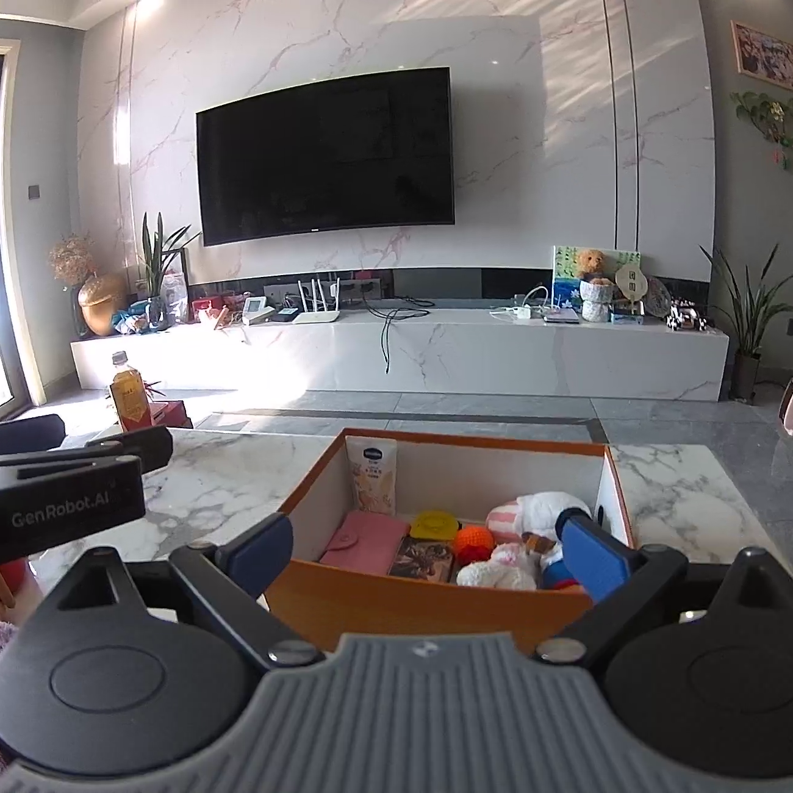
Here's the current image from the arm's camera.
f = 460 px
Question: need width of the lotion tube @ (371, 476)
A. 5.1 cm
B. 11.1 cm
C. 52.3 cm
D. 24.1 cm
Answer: A

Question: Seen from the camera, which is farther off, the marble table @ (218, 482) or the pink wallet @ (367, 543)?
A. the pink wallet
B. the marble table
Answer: B

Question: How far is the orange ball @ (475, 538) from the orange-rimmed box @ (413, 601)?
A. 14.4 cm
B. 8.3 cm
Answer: A

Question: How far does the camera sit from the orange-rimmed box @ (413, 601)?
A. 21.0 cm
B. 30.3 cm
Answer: B

